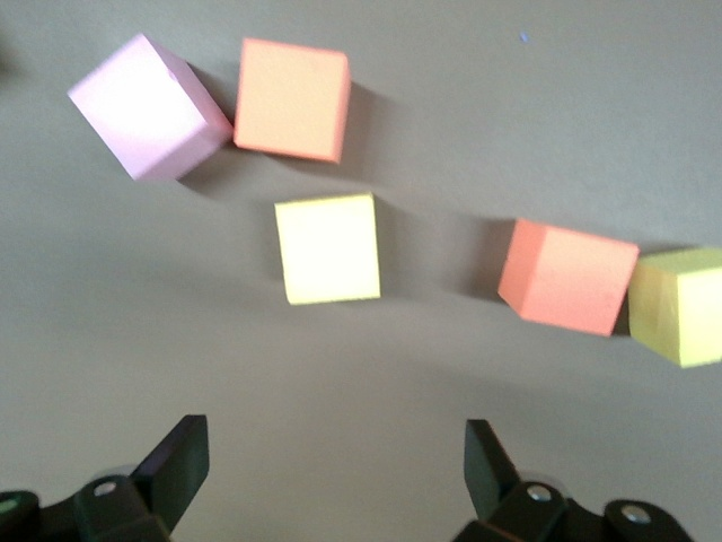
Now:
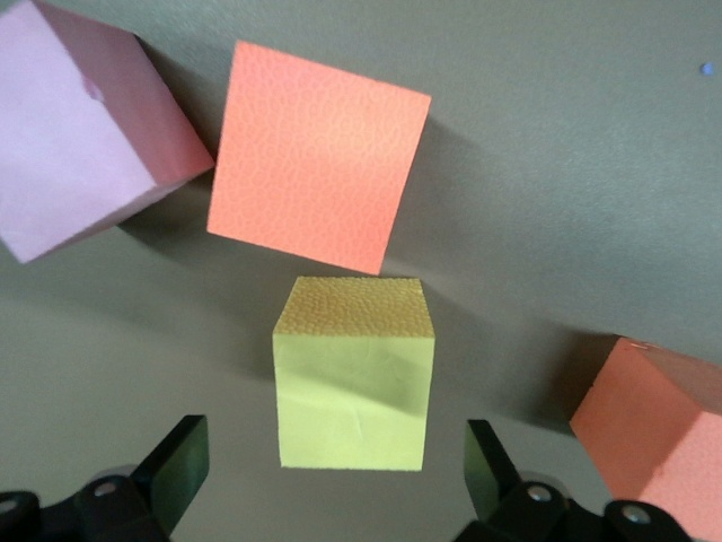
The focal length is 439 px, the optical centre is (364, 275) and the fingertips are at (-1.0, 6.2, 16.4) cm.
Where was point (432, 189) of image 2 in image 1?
[371, 130]
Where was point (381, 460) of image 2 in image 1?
[352, 289]
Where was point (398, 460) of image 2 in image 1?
[363, 288]
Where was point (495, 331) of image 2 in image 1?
[430, 226]
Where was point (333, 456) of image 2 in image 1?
[321, 291]
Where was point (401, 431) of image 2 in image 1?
[361, 265]
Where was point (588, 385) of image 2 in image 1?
[504, 259]
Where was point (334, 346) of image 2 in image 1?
[312, 208]
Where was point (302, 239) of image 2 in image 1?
[287, 141]
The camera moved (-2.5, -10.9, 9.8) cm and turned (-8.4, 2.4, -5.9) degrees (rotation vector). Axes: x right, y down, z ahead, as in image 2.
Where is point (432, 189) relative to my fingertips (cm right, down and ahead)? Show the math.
Same point in image 1: (371, 130)
Lens distortion: small
With the camera's turn undone = (371, 130) rotated by (8.4, -2.4, 5.9) degrees = (372, 55)
Disparity in y = 55 − 189 = -134 px
Pixels from centre = 55 − 275 = -220 px
Depth = (focal length × move down − pixels from centre × move ahead) ÷ disparity = (439 × (-10.9) − (-220) × 9.8) ÷ (-134) = (-4785.1 − (-2156)) ÷ (-134) = -2629.1 ÷ (-134) = 19.6 cm
Right of the camera = (x − centre x) × depth ÷ focal length = (432 − 364) × 19.6 ÷ 439 = 3.0 cm
Down from the camera = (y − centre y) × depth ÷ focal length = (189 − 275) × 19.6 ÷ 439 = -3.8 cm
From the fingertips = (right, down, depth) − fingertips = (3.0, -3.8, 19.6) − (-1.0, 6.2, 16.4) = (4.0, -10.0, 3.2) cm
Between the fingers? no
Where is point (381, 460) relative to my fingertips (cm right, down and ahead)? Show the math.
Same point in image 1: (352, 289)
Lens distortion: small
With the camera's turn undone = (352, 289) rotated by (8.4, -2.4, 5.9) degrees = (335, 222)
Disparity in y = 222 − 460 = -238 px
Pixels from centre = 222 − 275 = -53 px
Depth = (focal length × move down − pixels from centre × move ahead) ÷ disparity = (439 × (-10.9) − (-53) × 9.8) ÷ (-238) = (-4785.1 − (-519.4)) ÷ (-238) = -4265.7 ÷ (-238) = 17.9 cm
Right of the camera = (x − centre x) × depth ÷ focal length = (381 − 364) × 17.9 ÷ 439 = 0.7 cm
Down from the camera = (y − centre y) × depth ÷ focal length = (460 − 275) × 17.9 ÷ 439 = 7.5 cm
From the fingertips = (right, down, depth) − fingertips = (0.7, 7.5, 17.9) − (-1.0, 6.2, 16.4) = (1.7, 1.3, 1.5) cm
Between the fingers? maybe
